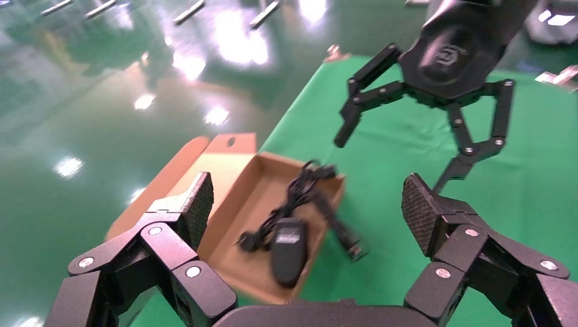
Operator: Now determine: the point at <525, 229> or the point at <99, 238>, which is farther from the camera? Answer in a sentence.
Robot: Looking at the point at <525, 229> and the point at <99, 238>, the one further back is the point at <99, 238>.
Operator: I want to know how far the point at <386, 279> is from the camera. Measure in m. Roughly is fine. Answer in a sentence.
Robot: The camera's distance to the point at <386, 279> comes out to 0.44 m.
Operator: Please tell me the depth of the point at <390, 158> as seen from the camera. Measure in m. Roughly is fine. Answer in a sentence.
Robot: The point at <390, 158> has a depth from the camera of 0.59 m.
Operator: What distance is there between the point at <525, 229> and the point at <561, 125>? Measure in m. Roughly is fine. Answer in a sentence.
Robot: The 3D distance between the point at <525, 229> and the point at <561, 125> comes to 0.27 m.
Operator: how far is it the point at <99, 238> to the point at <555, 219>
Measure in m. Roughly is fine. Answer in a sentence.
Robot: The direct distance between the point at <99, 238> and the point at <555, 219> works out to 0.81 m.
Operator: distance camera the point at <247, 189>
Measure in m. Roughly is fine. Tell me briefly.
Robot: The depth of the point at <247, 189> is 0.57 m.
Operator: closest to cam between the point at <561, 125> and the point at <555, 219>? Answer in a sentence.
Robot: Of the point at <561, 125> and the point at <555, 219>, the shallower in depth is the point at <555, 219>.
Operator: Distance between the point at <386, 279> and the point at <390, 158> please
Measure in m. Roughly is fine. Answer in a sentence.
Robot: The actual distance between the point at <386, 279> and the point at <390, 158> is close to 0.24 m.
